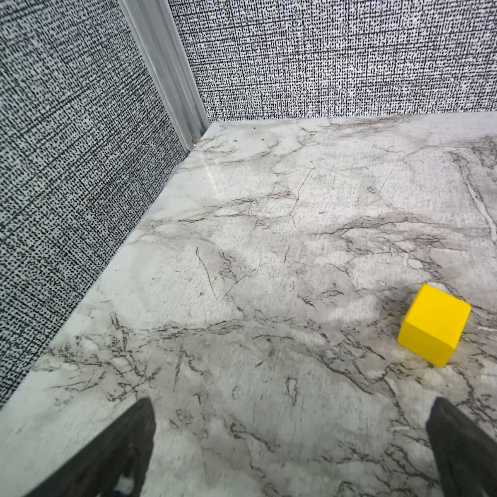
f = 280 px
**Could you estimate how far the yellow cube is from the fingertips of the gripper?**
Approximately 11.1cm.

